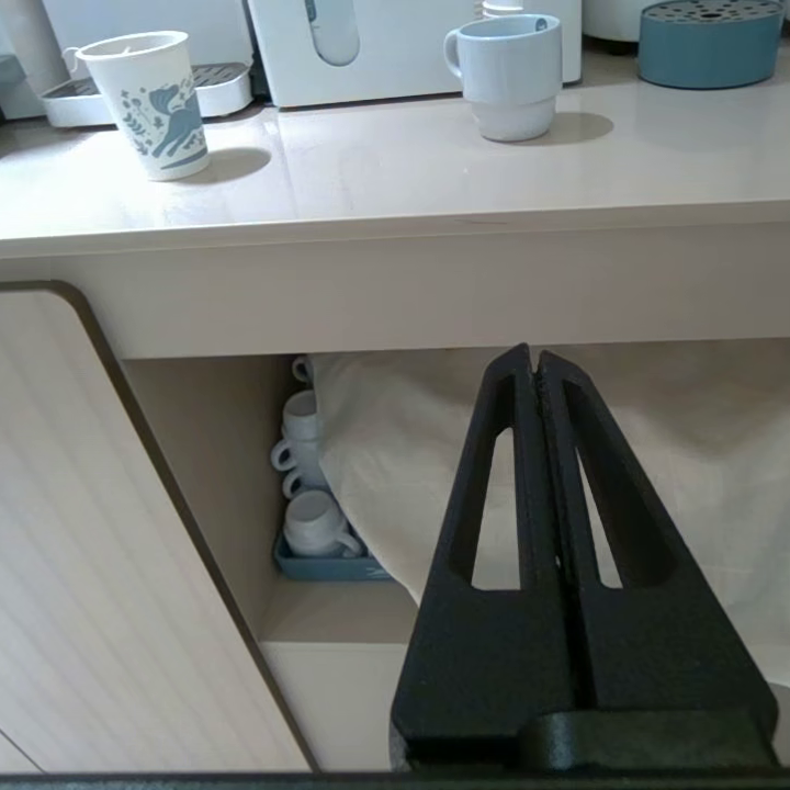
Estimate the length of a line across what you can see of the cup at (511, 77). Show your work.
Physical size ≈ 7.5 cm
Edges: (458, 77), (562, 77)
Size in pixels = 562 − 458 = 104 px
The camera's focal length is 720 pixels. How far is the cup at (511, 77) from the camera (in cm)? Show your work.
Depth = focal length × physical size / size in pixels = 720 × 7.5 / 104 = 51.9 cm
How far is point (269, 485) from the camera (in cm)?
82.4
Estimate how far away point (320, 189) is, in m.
0.49
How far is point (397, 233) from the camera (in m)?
0.46
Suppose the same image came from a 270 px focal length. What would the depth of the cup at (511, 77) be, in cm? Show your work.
Depth = focal length × physical size / size in pixels = 270 × 7.5 / 104 = 19.5 cm
